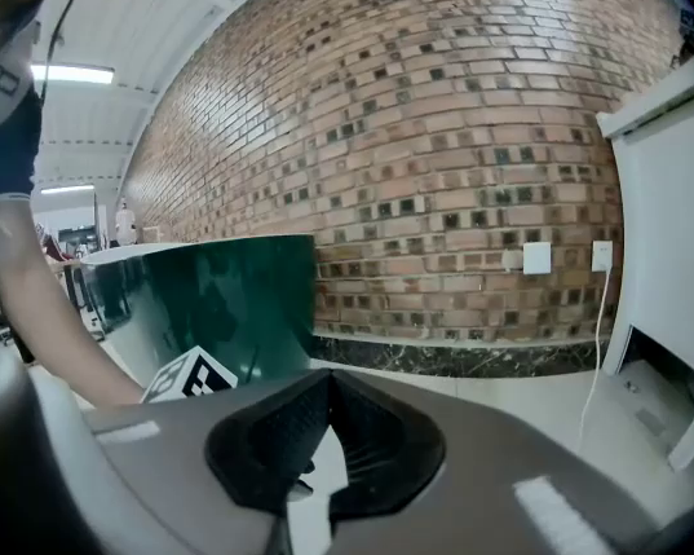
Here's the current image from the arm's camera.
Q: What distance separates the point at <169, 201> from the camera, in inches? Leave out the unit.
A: 47.3
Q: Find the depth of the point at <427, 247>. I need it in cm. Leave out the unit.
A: 56.6
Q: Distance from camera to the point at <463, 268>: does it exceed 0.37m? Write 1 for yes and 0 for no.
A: 1
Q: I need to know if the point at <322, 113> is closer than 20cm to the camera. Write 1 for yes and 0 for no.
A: 0
